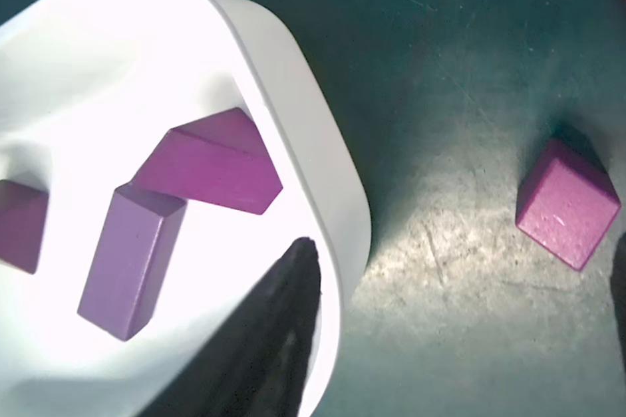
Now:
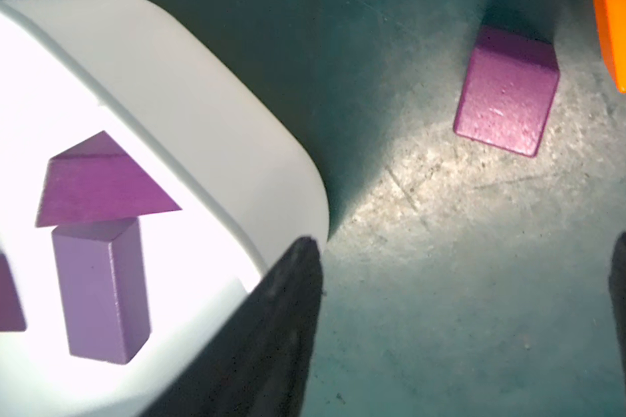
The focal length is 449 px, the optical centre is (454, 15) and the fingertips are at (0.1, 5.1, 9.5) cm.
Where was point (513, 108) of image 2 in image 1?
[573, 221]
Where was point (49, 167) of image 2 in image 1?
[166, 135]
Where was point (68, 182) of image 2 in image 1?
[173, 153]
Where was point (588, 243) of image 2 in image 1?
[591, 371]
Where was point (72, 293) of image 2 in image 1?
[105, 254]
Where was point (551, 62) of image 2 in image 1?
[611, 191]
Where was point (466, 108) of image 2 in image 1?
[532, 207]
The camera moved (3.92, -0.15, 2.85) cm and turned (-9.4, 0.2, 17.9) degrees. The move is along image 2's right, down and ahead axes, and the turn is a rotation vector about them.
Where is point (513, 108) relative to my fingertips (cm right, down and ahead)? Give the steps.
In image 1: (573, 221)
Lens distortion: small
Corrected for the turn = (573, 221) rotated by (9.4, -0.2, -17.9) degrees = (609, 96)
Parallax in x = 609 - 513 = 96 px
Pixels from centre = 609 - 454 = 155 px
Depth = (focal length * move right - pixels from centre * move ahead) / parallax = (449 * 3.92 - 155 * 2.85) / 96 = (1760.08 - 441.75) / 96 = 1318.33 / 96 = 13.7 cm
Right of the camera ~ 1.8 cm
Down from the camera ~ 2.7 cm
Offset = (right, down, depth) - fingertips = (1.8, 2.7, 13.7) - (0.1, 5.1, 9.5) = (1.7, -2.4, 4.2) cm
Is that point where the fingertips would close? no
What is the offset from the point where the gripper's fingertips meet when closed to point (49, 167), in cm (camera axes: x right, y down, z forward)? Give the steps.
In image 1: (166, 135)
Lens distortion: small
Corrected for the turn = (166, 135) rotated by (9.4, -0.2, -17.9) degrees = (214, 138)
Parallax in x = 214 - 49 = 165 px
Pixels from centre = 214 - 454 = -240 px
Depth = (focal length * move right - pixels from centre * move ahead) / parallax = (449 * 3.92 - (-240) * 2.85) / 165 = (1760.08 - (-684)) / 165 = 2444.08 / 165 = 14.8 cm
Right of the camera ~ -13.4 cm
Down from the camera ~ 4.7 cm
Offset = (right, down, depth) - fingertips = (-13.4, 4.7, 14.8) - (0.1, 5.1, 9.5) = (-13.5, -0.4, 5.3) cm
Is that point where the fingertips would close? no
